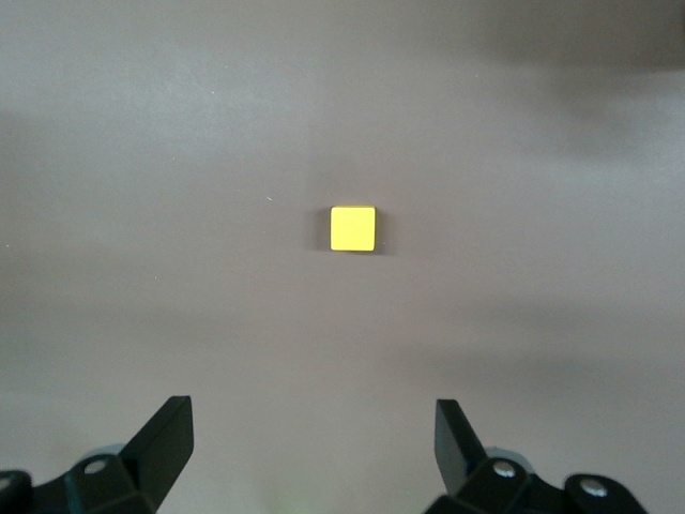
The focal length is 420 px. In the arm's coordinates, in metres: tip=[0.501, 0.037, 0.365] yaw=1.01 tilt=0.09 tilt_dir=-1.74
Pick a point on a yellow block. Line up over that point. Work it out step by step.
Yellow block: at (353, 222)
Going straight down, the gripper lands at: (357, 262)
Gap right in the picture ≈ -0.001 m
Gap up in the picture ≈ 0.054 m
Picture right, in the arm's axes = (cos(yaw), sin(yaw)) = (cos(1.01), sin(1.01)) = (0.532, 0.847)
Picture up, in the arm's axes = (-sin(yaw), cos(yaw)) = (-0.847, 0.532)
Move = gap right × picture right + gap up × picture up = -0.001 × (0.532, 0.847) + 0.054 × (-0.847, 0.532) = (-0.046, 0.028) m
New position = tip + move = (0.501, 0.037) + (-0.046, 0.028) = (0.455, 0.065) m
Length of the move = √((-0.046)² + 0.028²) = 0.054 m
Lined up before the move (within 0.02 m)? 0.054 ≥ 0.02, so no
